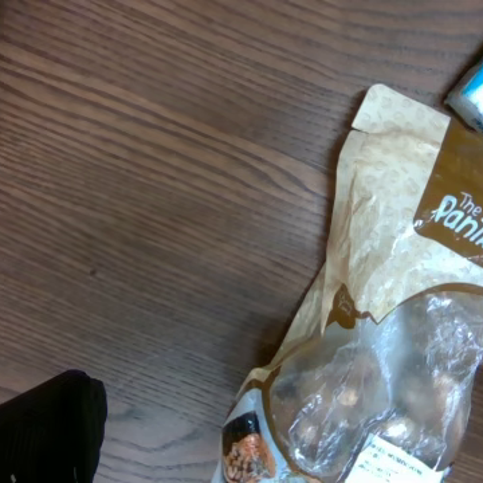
how far forward must the claw go to be level with the white printed label at (x=383, y=455)
A) 4cm B) 8cm C) 2cm D) 1cm
B
Does the white printed label at (x=383, y=455) appear on the right-hand side relative to the gripper?
A) No B) Yes
B
vertical offset of the white printed label at (x=383, y=455) from the tool axis in the gripper's frame?
A) down by 12cm B) up by 12cm
A
